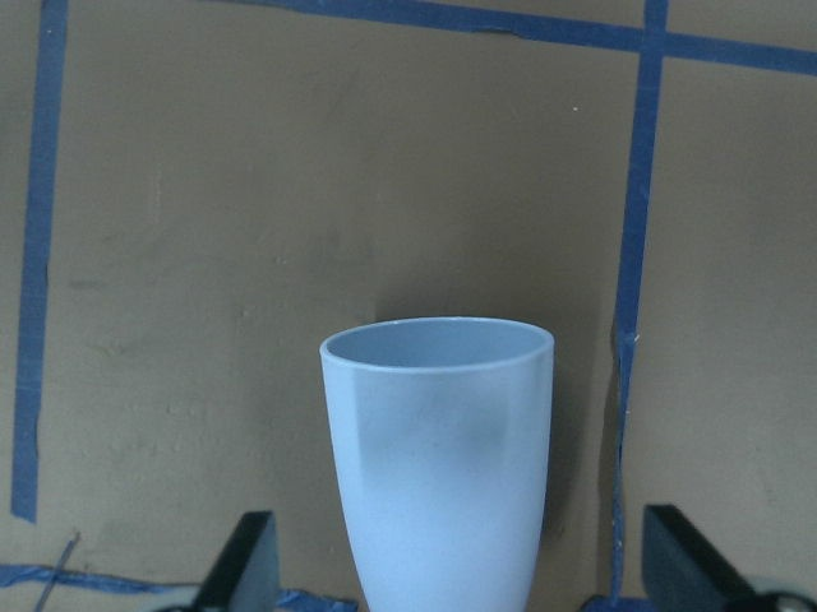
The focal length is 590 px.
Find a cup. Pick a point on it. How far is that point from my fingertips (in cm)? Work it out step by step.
Where the fingertips would meet: pixel (455, 521), depth ≈ 16.0 cm
Cup: pixel (438, 400), depth ≈ 17.2 cm
Forward = object depth - fingertip depth = 17.2 - 16.0 = 1.2 cm
Right of the fingertips ≈ -0.4 cm
Down from the fingertips ≈ -3.1 cm
Straight-line distance = √(forward² + right² + down²) = √(1.2² + (-0.4)² + (-3.1)²) = 3.3 cm
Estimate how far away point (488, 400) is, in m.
0.173
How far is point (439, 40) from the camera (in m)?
0.236
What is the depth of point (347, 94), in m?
0.235
